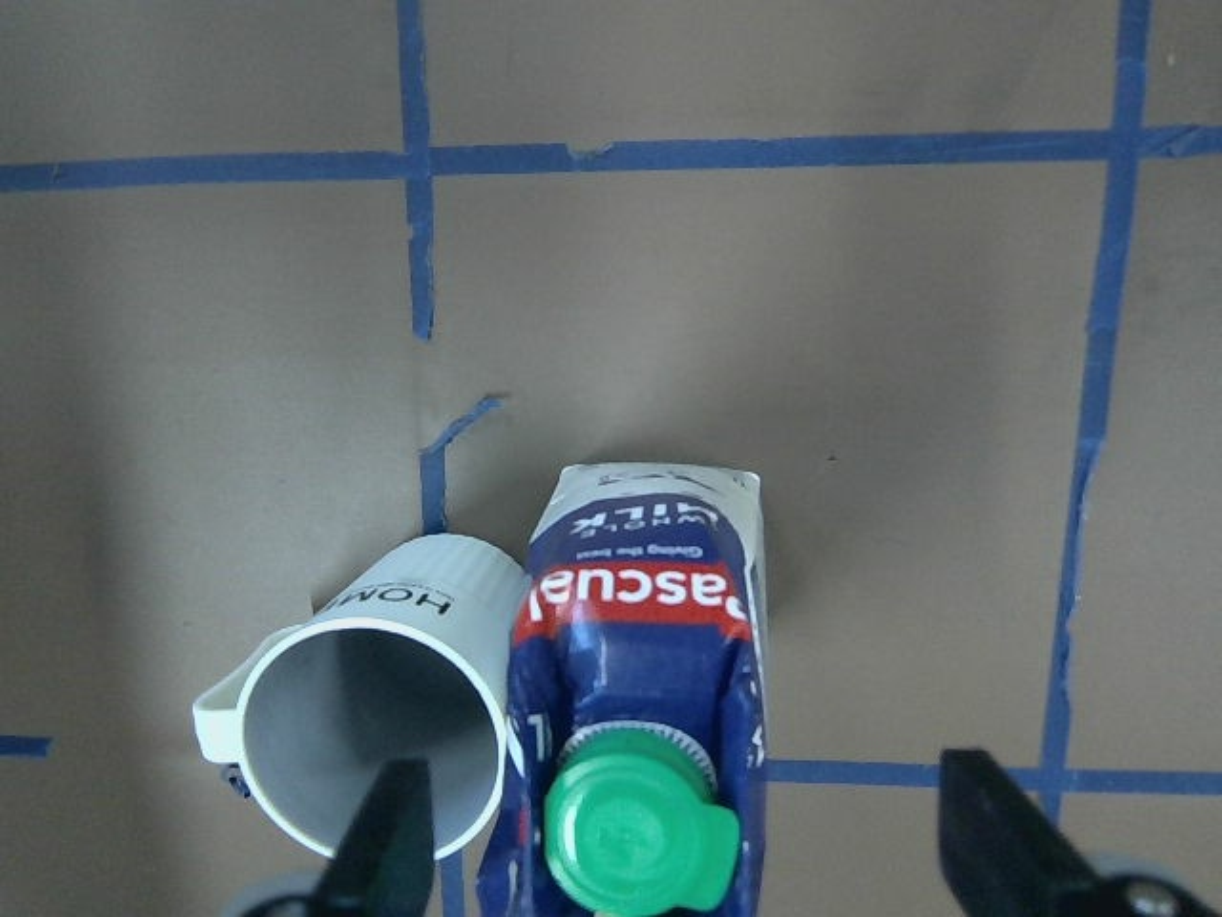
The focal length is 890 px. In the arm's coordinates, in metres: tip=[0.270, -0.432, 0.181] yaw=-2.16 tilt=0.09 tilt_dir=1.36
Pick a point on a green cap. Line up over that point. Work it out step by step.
Green cap: at (638, 841)
Going straight down, the gripper lands at: (680, 778)
Gap right in the picture ~ -0.008 m
Gap up in the picture ~ -0.006 m
Picture right, in the arm's axes = (cos(yaw), sin(yaw)) = (cos(-2.16), sin(-2.16)) = (-0.556, -0.831)
Picture up, in the arm's axes = (-sin(yaw), cos(yaw)) = (0.831, -0.556)
Move = gap right * picture right + gap up * picture up = -0.008 * (-0.556, -0.831) + (-0.006) * (0.831, -0.556) = (-0.001, 0.010) m
Goal = tip + move = (0.270, -0.432) + (-0.001, 0.010) = (0.269, -0.422) m
Distance to move = sqrt((-0.001)**2 + 0.010**2) = 0.010 m
Lined up before moving (within 0.02 m)? 0.010 < 0.02, so yes
